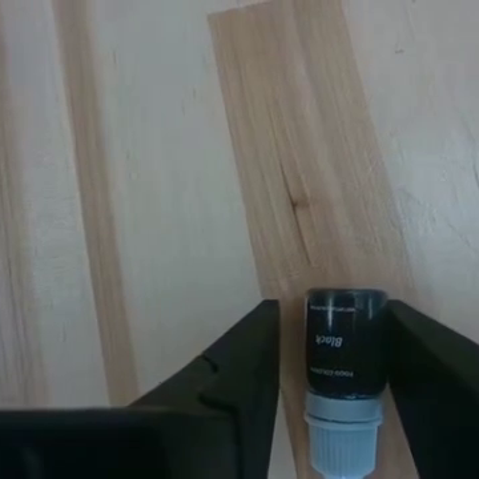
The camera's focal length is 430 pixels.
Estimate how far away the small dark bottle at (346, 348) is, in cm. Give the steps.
Physical size ≈ 2.2 cm
Edges: (346, 289), (346, 398)
Apparent size = 398 − 289 = 109 px
Depth = focal length × physical size / apparent size = 430 × 2.2 / 109 = 8.7 cm
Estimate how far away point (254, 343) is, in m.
0.079
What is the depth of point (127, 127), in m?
0.111
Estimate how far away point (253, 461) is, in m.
0.071
